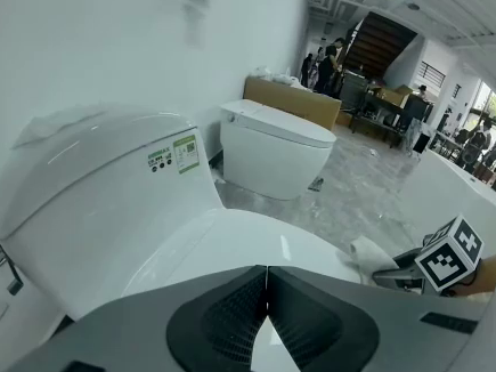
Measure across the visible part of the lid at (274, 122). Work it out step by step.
Real size ≈ 65.6 cm
Opposite edges: (223, 105), (333, 142)
Size in the image = √((333 - 223)² + (142 - 105)²) = 116 px
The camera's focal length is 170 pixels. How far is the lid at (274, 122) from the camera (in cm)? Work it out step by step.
Distance = focal length · real size / size in the image = 170 · 65.6 / 116 = 96.1 cm
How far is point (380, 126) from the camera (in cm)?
332.4
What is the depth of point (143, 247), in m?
0.27
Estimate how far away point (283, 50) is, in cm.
215.0
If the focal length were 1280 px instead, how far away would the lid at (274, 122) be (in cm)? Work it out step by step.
Distance = focal length · real size / size in the image = 1280 · 65.6 / 116 = 723.9 cm
